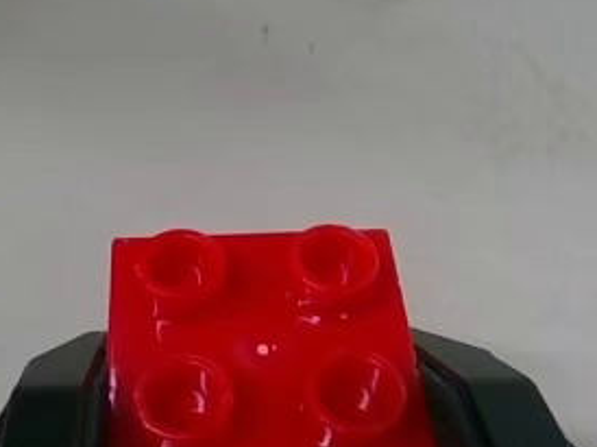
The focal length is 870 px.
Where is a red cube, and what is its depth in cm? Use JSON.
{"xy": [266, 419], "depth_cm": 7.7}
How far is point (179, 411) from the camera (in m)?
0.077
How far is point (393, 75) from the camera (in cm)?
14.3
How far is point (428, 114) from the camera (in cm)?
13.9
